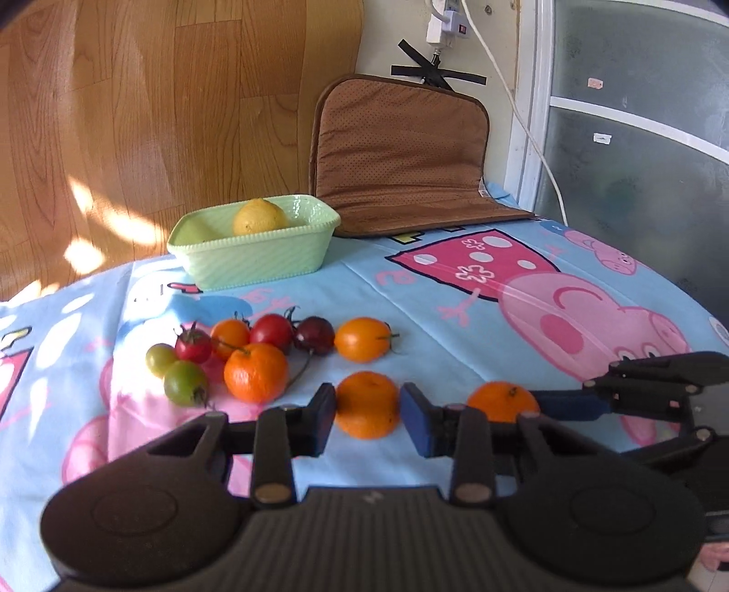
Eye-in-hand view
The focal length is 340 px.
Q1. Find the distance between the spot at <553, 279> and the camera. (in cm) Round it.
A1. 34 centimeters

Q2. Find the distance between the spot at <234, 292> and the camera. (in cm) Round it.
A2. 30 centimeters

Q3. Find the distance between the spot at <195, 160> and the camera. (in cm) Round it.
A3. 39 centimeters

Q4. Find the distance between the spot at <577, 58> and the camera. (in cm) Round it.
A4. 44 centimeters

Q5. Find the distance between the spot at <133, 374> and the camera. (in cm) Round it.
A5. 19 centimeters

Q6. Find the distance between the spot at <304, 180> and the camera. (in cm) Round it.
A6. 49 centimeters

